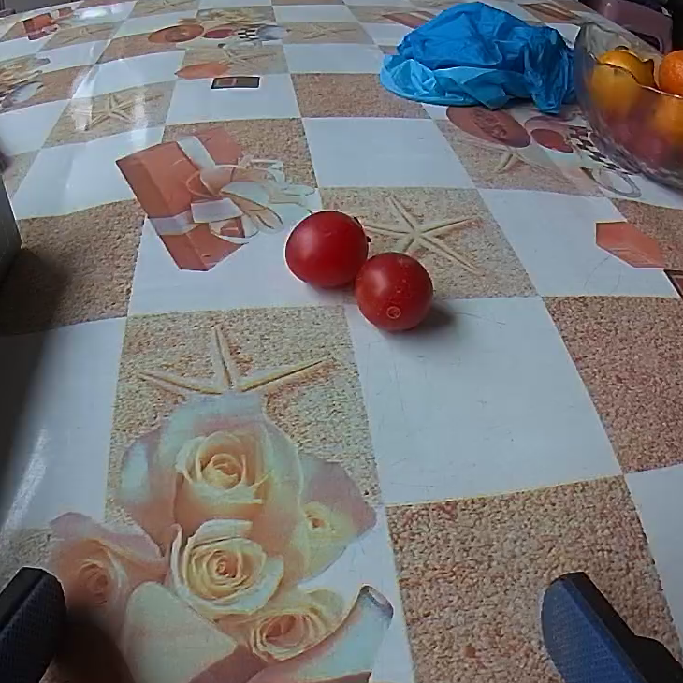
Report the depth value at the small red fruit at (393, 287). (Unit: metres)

roughly 0.149 metres

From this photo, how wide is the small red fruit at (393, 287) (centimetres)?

roughly 2.1 centimetres

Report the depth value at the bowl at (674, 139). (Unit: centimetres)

roughly 20.3 centimetres

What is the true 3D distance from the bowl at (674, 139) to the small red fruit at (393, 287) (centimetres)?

roughly 18.0 centimetres

